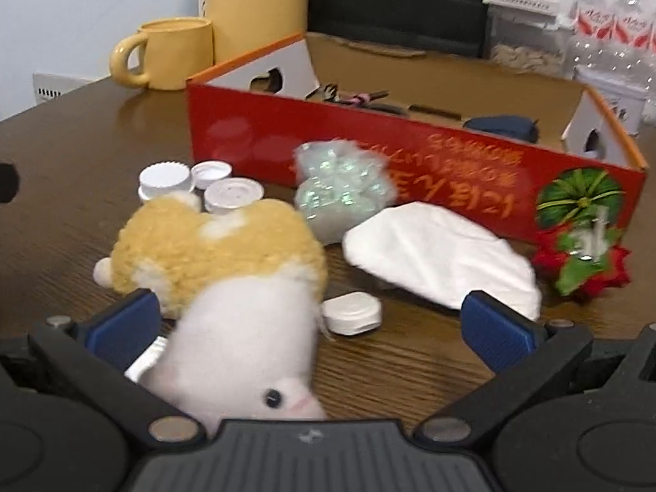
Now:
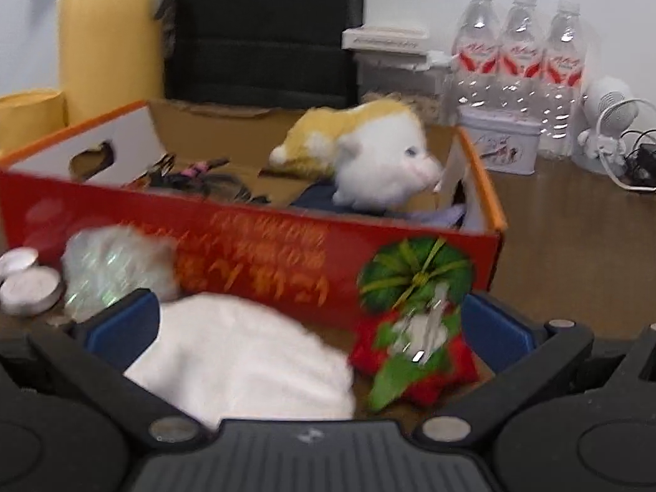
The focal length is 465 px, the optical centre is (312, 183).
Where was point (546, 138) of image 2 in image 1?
[648, 104]
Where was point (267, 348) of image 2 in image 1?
[474, 247]
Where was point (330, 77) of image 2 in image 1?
[466, 27]
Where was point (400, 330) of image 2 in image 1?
[575, 237]
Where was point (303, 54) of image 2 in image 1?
[441, 4]
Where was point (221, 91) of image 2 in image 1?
[359, 31]
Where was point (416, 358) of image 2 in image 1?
[587, 259]
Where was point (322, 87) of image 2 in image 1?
[458, 35]
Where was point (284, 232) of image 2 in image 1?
[487, 154]
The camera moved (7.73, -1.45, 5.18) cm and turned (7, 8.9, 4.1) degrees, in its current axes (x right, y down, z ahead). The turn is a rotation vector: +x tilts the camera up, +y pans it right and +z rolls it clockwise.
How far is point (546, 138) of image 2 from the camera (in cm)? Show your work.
Same point in image 1: (648, 104)
Lens distortion: too large to triangulate
Estimated depth ≈ 58.9 cm
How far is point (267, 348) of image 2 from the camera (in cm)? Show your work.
Same point in image 1: (474, 247)
Lens distortion: too large to triangulate
Estimated depth ≈ 20.6 cm
